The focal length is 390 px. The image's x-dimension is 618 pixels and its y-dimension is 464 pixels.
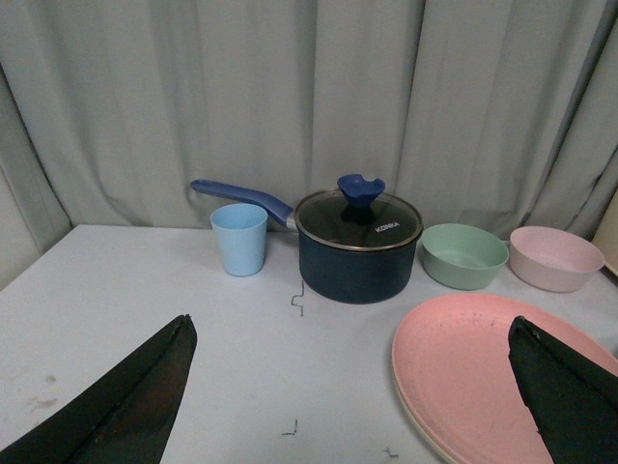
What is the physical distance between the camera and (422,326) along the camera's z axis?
1.439ft

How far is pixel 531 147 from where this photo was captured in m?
0.543

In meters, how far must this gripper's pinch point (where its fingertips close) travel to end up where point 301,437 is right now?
0.286

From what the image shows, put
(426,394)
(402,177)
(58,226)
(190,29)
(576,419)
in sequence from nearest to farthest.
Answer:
(576,419) → (426,394) → (190,29) → (402,177) → (58,226)

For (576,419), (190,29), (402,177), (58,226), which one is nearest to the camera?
(576,419)

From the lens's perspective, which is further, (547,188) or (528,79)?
(547,188)

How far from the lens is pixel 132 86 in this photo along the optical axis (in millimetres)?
496

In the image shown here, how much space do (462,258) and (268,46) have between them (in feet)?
1.347

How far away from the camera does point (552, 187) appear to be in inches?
22.83

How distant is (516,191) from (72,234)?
726mm

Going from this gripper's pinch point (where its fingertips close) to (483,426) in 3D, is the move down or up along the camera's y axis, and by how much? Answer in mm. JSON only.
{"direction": "down", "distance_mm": 149}

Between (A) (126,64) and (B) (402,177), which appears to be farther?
(B) (402,177)

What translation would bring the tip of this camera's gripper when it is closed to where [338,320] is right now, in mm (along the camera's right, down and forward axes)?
(28, 81, 374)

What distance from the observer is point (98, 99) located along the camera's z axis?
526 millimetres

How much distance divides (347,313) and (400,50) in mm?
331

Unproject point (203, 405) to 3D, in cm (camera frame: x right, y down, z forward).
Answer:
(-10.1, 16.1, 36.9)

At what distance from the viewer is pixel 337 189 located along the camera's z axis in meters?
0.577

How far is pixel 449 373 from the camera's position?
0.398 m

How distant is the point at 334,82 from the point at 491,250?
33.0cm

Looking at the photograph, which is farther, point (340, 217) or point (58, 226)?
point (58, 226)

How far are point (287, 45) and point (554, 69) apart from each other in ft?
1.122

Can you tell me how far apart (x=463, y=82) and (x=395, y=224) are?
19.9 cm

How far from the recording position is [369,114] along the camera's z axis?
1.697 ft

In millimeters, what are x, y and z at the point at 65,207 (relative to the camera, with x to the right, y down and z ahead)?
(-403, -50, 632)

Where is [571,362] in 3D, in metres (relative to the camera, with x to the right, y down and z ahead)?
(0.056, 0.026, 0.081)

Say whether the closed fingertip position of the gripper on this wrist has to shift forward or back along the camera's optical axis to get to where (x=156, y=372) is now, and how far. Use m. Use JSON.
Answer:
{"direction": "back", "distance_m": 0.022}

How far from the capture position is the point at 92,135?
1.823ft
